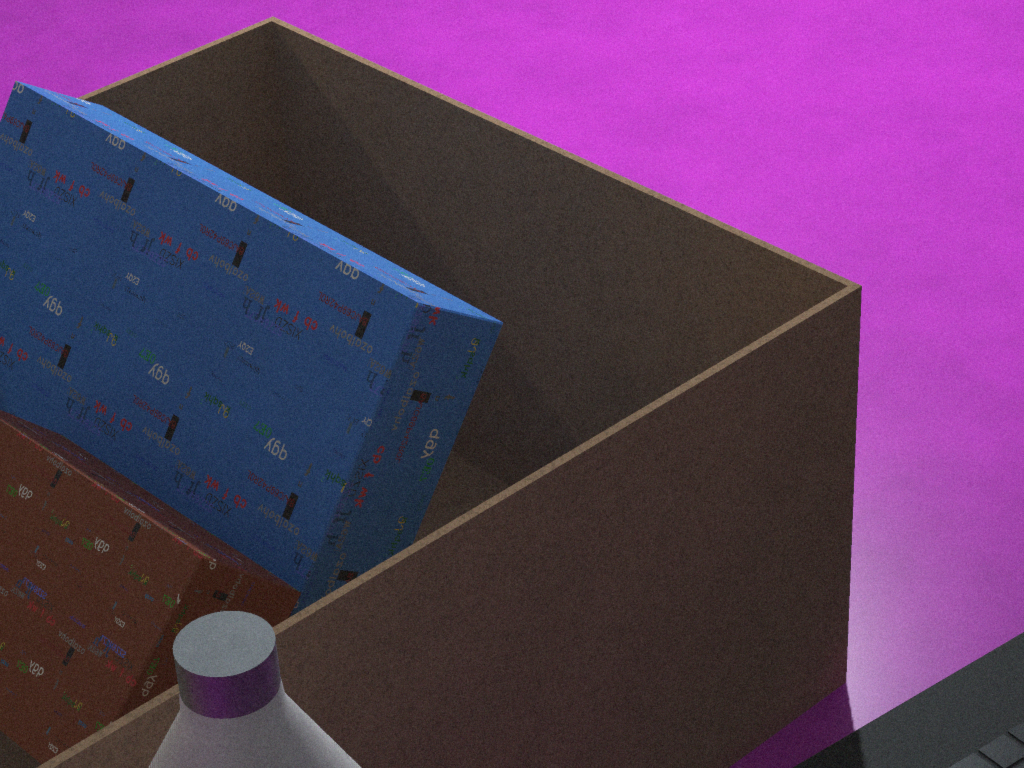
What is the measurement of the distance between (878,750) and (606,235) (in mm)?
267

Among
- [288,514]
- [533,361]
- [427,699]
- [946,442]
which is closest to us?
[427,699]

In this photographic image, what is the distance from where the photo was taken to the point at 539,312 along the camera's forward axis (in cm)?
120.6

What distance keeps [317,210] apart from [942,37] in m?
0.589

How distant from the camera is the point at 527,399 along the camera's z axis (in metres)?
1.246

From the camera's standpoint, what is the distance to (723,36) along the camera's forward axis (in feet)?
5.690

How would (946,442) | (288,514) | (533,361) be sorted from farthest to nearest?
(946,442)
(533,361)
(288,514)

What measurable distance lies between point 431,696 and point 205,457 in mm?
167

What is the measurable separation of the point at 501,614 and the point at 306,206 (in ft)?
1.440

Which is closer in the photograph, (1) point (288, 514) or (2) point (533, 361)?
(1) point (288, 514)

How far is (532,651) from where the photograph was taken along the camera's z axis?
96.8 cm

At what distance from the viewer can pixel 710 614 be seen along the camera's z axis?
1.048 meters

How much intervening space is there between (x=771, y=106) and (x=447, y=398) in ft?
2.283

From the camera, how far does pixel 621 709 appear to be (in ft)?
3.374

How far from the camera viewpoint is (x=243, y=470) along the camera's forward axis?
101.8 centimetres

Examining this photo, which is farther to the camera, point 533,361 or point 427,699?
point 533,361

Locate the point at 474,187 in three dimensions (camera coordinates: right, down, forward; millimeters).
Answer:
(-19, -97, 1203)

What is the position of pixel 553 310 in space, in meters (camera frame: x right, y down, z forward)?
(0.020, -0.036, 1.197)

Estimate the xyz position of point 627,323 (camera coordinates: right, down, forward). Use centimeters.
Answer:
(5.5, -2.9, 115.7)

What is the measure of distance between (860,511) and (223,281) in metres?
0.393

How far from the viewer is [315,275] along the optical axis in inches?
39.64

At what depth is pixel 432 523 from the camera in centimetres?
126.7
